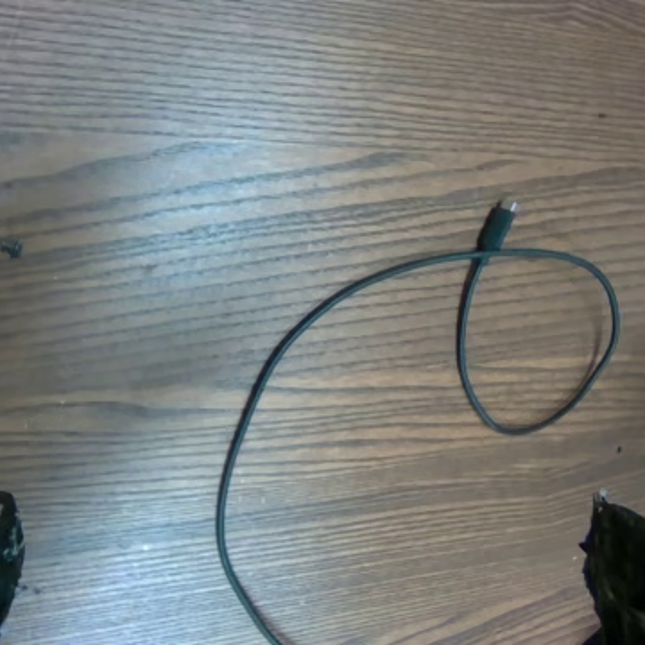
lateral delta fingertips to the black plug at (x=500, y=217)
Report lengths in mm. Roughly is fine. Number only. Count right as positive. 108
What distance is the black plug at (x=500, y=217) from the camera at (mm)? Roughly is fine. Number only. 334
